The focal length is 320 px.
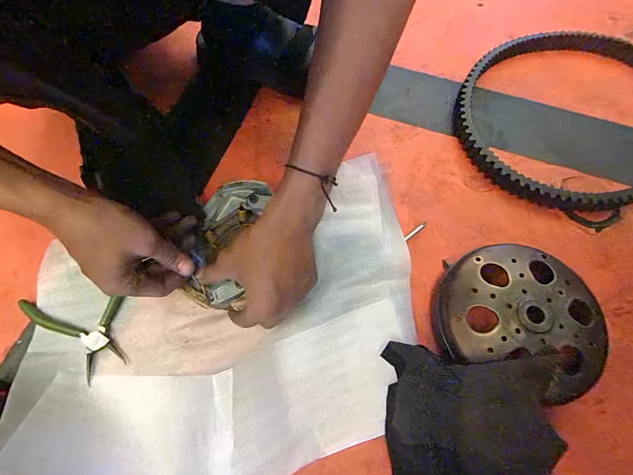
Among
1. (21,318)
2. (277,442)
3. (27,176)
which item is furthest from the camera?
(21,318)

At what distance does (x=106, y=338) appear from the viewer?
1.100 ft

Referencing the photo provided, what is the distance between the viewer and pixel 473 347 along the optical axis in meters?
0.301

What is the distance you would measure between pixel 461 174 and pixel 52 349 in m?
0.508

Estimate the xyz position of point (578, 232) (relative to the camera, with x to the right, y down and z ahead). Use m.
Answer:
(0.318, -0.006, 0.392)

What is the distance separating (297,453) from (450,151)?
39.5cm

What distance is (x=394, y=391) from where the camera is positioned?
0.309 meters

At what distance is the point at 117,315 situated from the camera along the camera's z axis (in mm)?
347

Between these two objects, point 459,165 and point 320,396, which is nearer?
point 320,396

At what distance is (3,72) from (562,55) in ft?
2.537

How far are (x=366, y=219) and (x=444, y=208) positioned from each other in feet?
0.371

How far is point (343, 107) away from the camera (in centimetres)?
24.3

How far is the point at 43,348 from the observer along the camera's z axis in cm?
32.7

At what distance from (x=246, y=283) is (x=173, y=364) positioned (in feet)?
0.454

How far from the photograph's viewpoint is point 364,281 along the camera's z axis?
34.3cm

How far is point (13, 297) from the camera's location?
14.10 inches

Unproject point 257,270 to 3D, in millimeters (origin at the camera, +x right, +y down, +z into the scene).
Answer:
(-48, 27, 264)

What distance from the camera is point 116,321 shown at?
34.5 cm

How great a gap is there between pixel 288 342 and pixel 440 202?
24.9 cm

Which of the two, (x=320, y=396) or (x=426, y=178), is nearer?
(x=320, y=396)

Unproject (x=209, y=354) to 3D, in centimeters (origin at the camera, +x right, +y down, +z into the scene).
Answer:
(-11.2, 12.2, 33.6)

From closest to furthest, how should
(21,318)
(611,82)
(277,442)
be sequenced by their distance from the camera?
(277,442)
(21,318)
(611,82)

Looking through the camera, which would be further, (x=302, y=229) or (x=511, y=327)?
(x=511, y=327)
